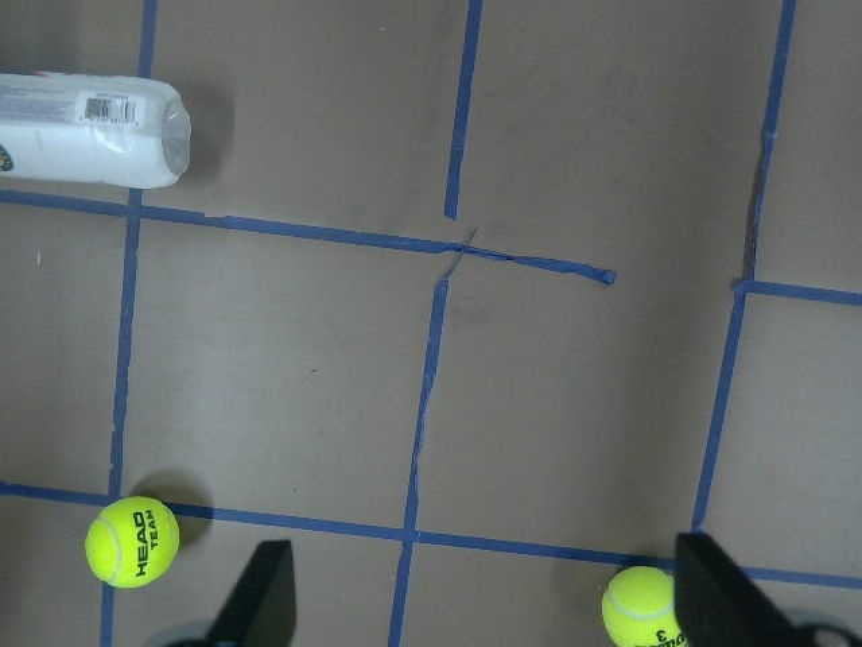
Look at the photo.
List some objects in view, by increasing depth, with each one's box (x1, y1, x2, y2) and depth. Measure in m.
1. white plastic bottle: [0, 73, 191, 189]; 0.409 m
2. yellow tennis ball: [85, 496, 179, 588]; 0.458 m
3. yellow tennis ball: [602, 566, 686, 647]; 0.469 m

